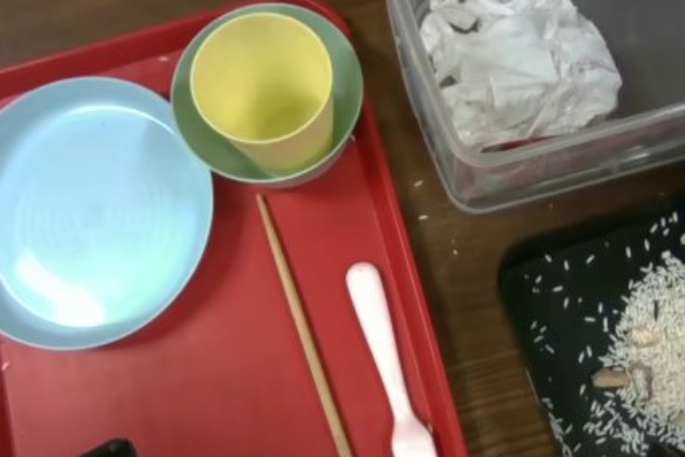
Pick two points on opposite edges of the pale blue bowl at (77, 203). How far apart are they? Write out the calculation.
True size ≈ 17.9 cm
Opposite edges: (7, 106), (142, 324)
Apparent size = √((142 - 7)² + (324 - 106)²) = 256 px
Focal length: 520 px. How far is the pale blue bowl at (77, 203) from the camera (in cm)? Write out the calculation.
Depth = focal length · true size / apparent size = 520 · 17.9 / 256 = 36.4 cm
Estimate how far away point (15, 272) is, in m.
0.352
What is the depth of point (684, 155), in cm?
34.7
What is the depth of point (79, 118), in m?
0.366
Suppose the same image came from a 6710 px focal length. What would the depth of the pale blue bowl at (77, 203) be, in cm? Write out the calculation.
Depth = focal length · true size / apparent size = 6710 · 17.9 / 256 = 469.2 cm
